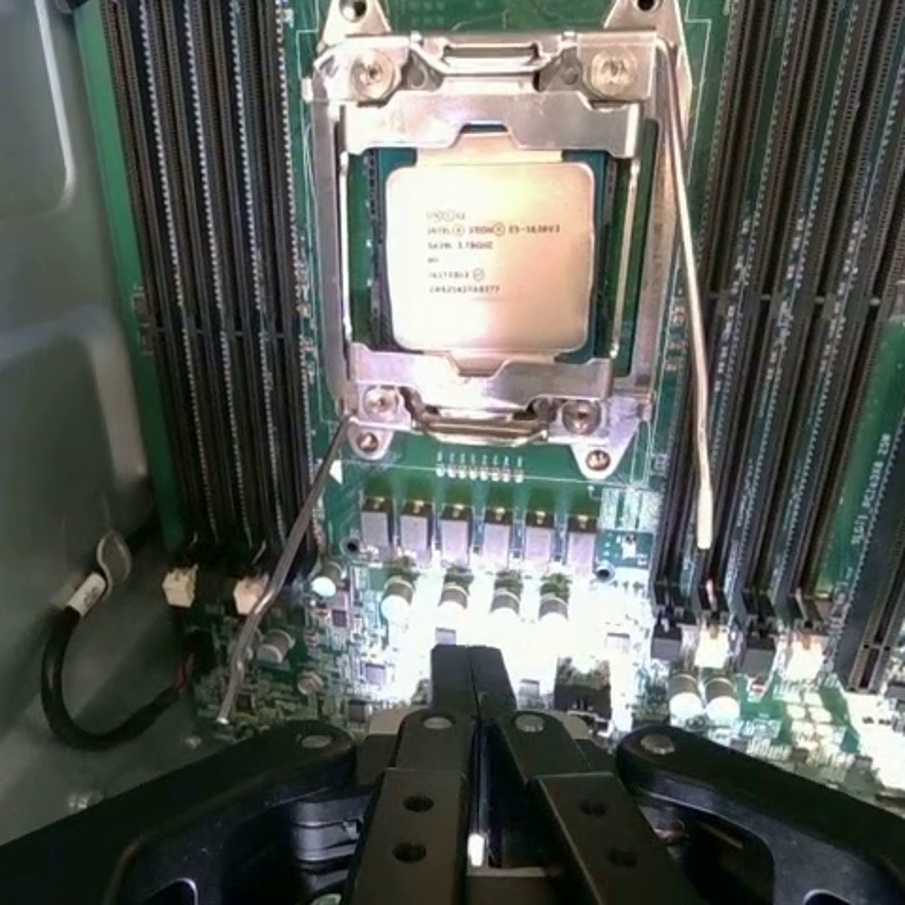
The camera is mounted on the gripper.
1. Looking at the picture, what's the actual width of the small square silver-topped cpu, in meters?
0.044 m
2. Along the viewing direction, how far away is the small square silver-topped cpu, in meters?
0.155 m
